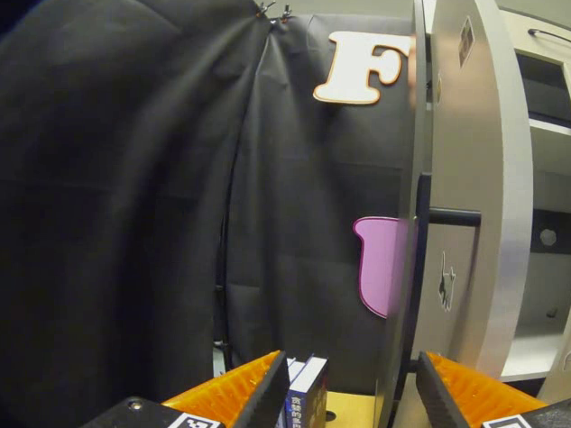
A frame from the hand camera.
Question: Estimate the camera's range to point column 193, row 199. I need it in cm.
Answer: 62.9 cm

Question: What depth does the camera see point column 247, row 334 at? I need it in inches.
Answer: 27.3 in

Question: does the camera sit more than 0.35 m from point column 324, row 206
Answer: Yes

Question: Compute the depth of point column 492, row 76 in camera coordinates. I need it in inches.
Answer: 3.9 in

